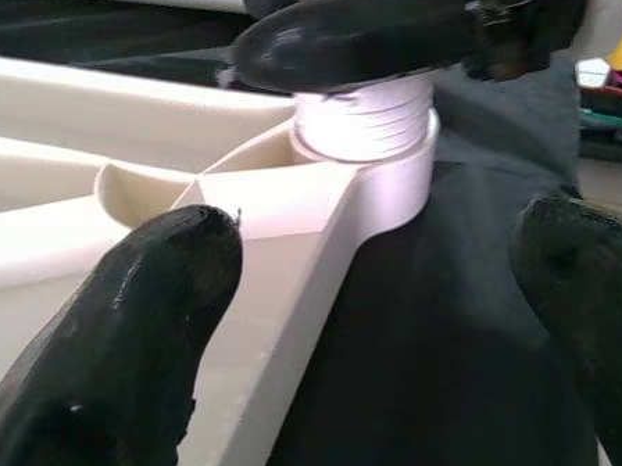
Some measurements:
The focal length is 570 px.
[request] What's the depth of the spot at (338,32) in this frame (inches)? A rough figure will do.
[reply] 6 inches
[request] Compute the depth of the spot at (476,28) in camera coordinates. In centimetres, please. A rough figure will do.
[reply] 14 centimetres
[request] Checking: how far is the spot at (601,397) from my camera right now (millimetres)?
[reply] 77 millimetres
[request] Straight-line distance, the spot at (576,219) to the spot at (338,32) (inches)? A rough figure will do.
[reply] 3 inches
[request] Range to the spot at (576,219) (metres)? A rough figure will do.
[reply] 0.08 metres
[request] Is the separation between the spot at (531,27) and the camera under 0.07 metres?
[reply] no
